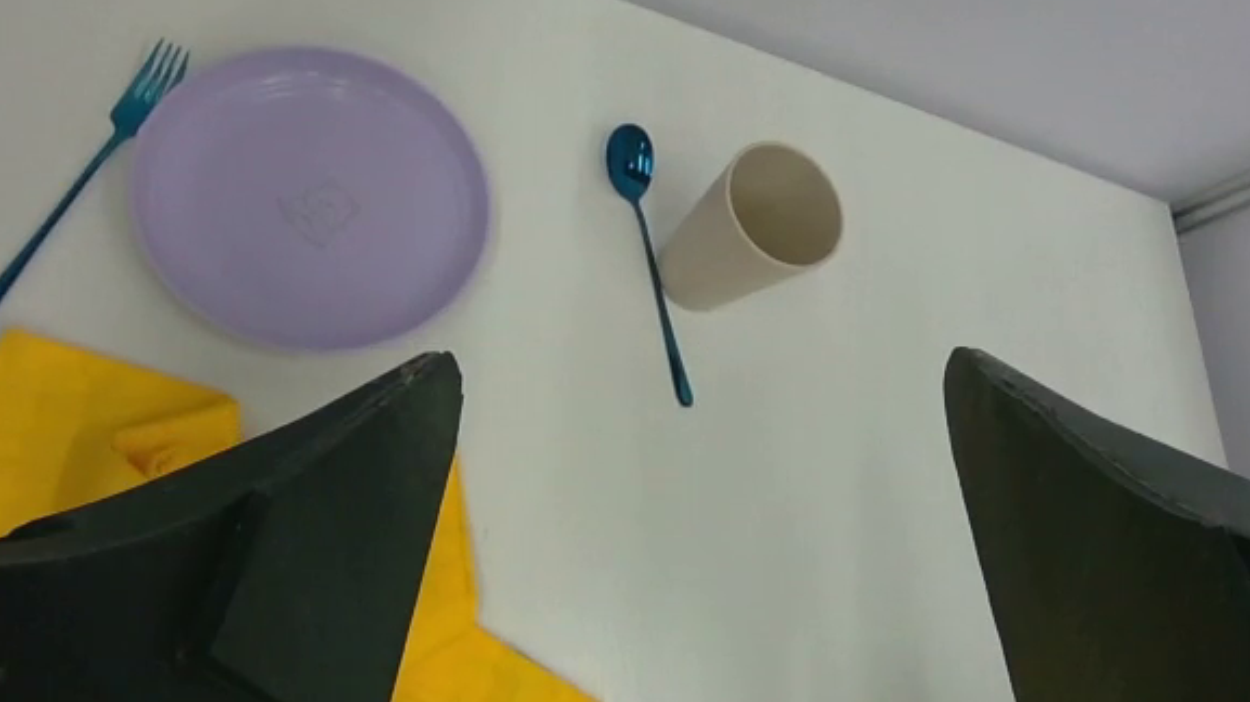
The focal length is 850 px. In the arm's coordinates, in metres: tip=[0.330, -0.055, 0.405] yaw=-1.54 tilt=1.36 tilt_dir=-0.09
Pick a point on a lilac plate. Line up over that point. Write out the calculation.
Lilac plate: pixel (315, 193)
Spot straight below the gripper: (363, 573)
Gap right in the image ≈ -0.064 m
Gap up in the image ≈ 0.219 m
Image right, in the arm's axes = (cos(yaw), sin(yaw)) = (cos(-1.54), sin(-1.54)) = (0.031, -1.000)
Image up, in the arm's axes = (-sin(yaw), cos(yaw)) = (1.000, 0.031)
Move = gap right × image right + gap up × image up = -0.064 × (0.031, -1.000) + 0.219 × (1.000, 0.031) = (0.217, 0.071) m
Target = tip + move = (0.330, -0.055) + (0.217, 0.071) = (0.547, 0.016) m
Length of the move = √(0.217² + 0.071²) = 0.228 m
Lined up before the move (within 0.02 m)? 0.228 ≥ 0.02, so no
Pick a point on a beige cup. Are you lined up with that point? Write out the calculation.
Beige cup: pixel (765, 215)
Spot straight below the gripper: (363, 573)
Gap right in the image ≈ 0.215 m
Gap up in the image ≈ 0.237 m
Image right, in the arm's axes = (cos(yaw), sin(yaw)) = (cos(-1.54), sin(-1.54)) = (0.031, -1.000)
Image up, in the arm's axes = (-sin(yaw), cos(yaw)) = (1.000, 0.031)
Move = gap right × image right + gap up × image up = 0.215 × (0.031, -1.000) + 0.237 × (1.000, 0.031) = (0.244, -0.208) m
Target = tip + move = (0.330, -0.055) + (0.244, -0.208) = (0.574, -0.263) m
Length of the move = √(0.244² + (-0.208)²) = 0.321 m
Lined up (within 0.02 m)? 0.321 ≥ 0.02, so no
